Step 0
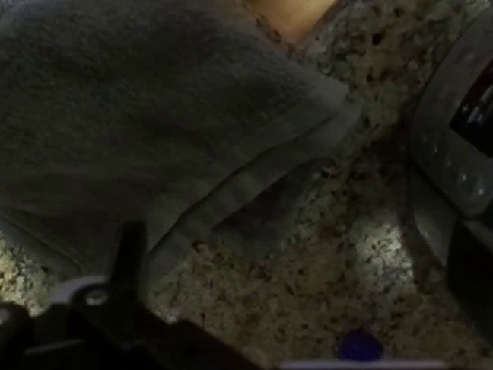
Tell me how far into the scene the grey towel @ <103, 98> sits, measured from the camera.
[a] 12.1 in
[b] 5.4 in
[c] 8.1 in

[a] 12.1 in

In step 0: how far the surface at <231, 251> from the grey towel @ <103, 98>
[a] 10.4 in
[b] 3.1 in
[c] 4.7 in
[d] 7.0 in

[d] 7.0 in

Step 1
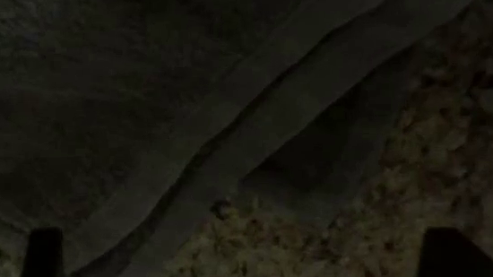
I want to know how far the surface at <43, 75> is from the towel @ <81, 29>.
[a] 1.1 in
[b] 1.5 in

[a] 1.1 in

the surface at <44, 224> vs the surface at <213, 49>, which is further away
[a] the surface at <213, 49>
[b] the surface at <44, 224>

[b] the surface at <44, 224>

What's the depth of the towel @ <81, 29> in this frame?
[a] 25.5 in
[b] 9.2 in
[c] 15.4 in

[b] 9.2 in

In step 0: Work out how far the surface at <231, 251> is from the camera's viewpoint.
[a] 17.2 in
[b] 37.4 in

[a] 17.2 in

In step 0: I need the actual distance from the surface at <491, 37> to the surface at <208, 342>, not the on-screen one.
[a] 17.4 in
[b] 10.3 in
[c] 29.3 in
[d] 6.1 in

[b] 10.3 in

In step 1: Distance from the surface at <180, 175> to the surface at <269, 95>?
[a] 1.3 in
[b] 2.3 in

[b] 2.3 in

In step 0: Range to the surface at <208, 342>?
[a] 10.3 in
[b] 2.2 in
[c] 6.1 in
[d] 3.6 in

[d] 3.6 in

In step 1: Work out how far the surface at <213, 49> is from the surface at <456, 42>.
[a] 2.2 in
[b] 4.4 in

[b] 4.4 in

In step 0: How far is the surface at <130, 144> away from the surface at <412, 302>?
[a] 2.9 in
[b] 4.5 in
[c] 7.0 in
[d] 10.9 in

[d] 10.9 in

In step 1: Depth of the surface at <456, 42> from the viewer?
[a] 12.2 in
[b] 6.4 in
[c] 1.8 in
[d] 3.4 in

[a] 12.2 in

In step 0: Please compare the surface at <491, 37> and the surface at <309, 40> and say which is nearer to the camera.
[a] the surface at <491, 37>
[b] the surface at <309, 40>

[a] the surface at <491, 37>

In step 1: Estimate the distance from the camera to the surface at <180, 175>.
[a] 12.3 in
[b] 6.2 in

[a] 12.3 in

